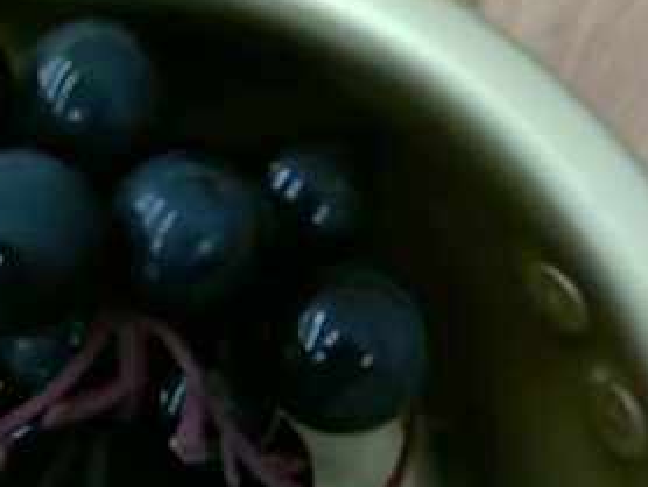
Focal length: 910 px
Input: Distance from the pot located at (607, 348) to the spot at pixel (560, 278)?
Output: About 0.9 centimeters
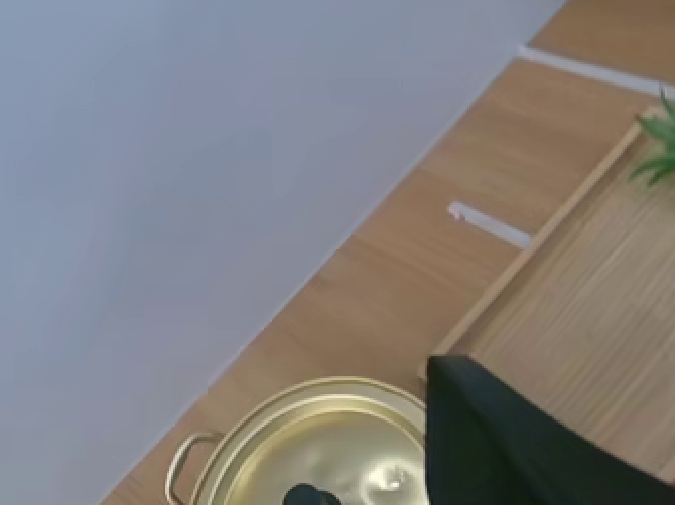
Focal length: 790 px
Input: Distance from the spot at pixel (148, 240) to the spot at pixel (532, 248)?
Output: About 26.2 centimeters
